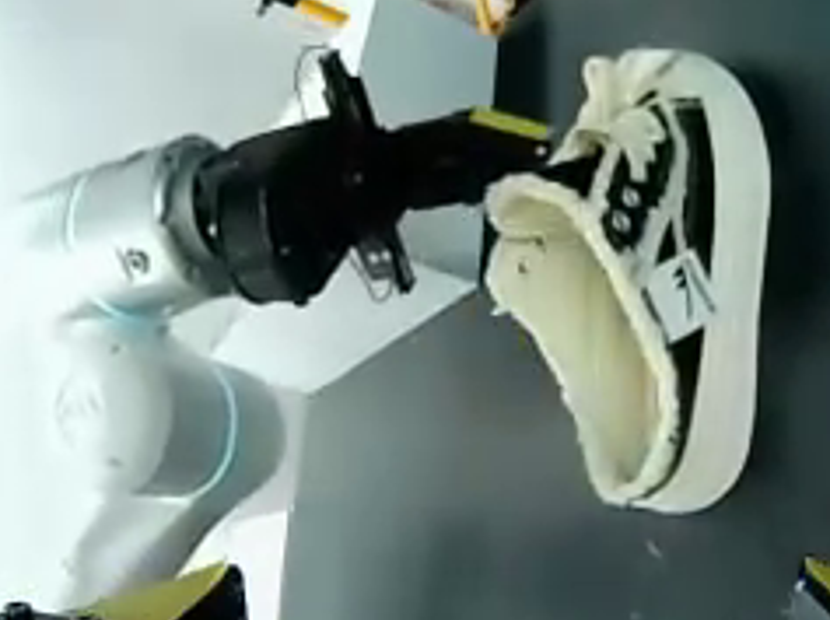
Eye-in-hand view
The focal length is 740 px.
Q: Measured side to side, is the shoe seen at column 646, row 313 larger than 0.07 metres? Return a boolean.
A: true
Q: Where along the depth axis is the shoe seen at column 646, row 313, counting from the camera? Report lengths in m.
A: 0.320 metres, roughly.
